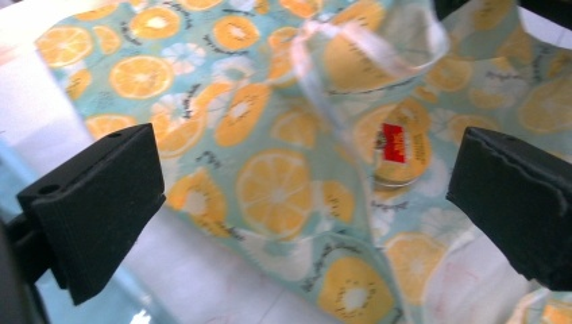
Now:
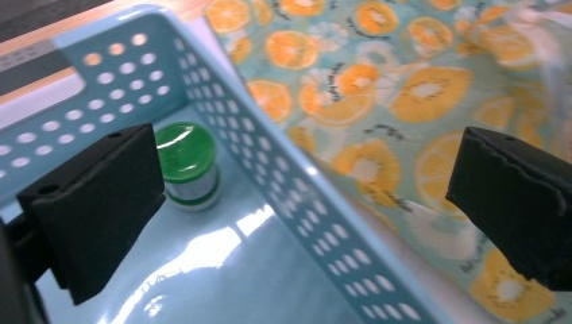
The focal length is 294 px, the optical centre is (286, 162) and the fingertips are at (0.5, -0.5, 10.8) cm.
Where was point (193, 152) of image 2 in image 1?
out of view
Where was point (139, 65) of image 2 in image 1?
out of view
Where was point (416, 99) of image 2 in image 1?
[231, 120]
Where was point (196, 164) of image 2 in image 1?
out of view
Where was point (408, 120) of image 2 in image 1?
[223, 145]
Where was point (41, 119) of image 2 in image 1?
out of view
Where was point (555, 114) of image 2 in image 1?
[331, 124]
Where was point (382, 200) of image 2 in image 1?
[217, 231]
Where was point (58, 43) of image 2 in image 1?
out of view
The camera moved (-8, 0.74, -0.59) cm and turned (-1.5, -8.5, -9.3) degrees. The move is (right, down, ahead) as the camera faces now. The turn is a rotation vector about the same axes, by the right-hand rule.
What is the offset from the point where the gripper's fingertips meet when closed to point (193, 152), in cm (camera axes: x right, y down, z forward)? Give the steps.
In image 1: out of view, so can't triangulate
Estimated depth ≈ 16.8 cm
Right of the camera = (x − centre x) × depth ÷ focal length = (193 − 286) × 16.8 ÷ 294 = -5.3 cm
Down from the camera = (y − centre y) × depth ÷ focal length = (152 − 162) × 16.8 ÷ 294 = -0.6 cm
Offset = (right, down, depth) − fingertips = (-5.3, -0.6, 16.8) − (0.5, -0.5, 10.8) = (-5.8, -0.1, 6.0) cm
Between the fingers? no
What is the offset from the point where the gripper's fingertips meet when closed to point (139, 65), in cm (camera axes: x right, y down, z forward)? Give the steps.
In image 1: out of view, so can't triangulate
Estimated depth ≈ 19.8 cm
Right of the camera = (x − centre x) × depth ÷ focal length = (139 − 286) × 19.8 ÷ 294 = -9.9 cm
Down from the camera = (y − centre y) × depth ÷ focal length = (65 − 162) × 19.8 ÷ 294 = -6.5 cm
Offset = (right, down, depth) − fingertips = (-9.9, -6.5, 19.8) − (0.5, -0.5, 10.8) = (-10.4, -6.0, 9.0) cm
Between the fingers? no
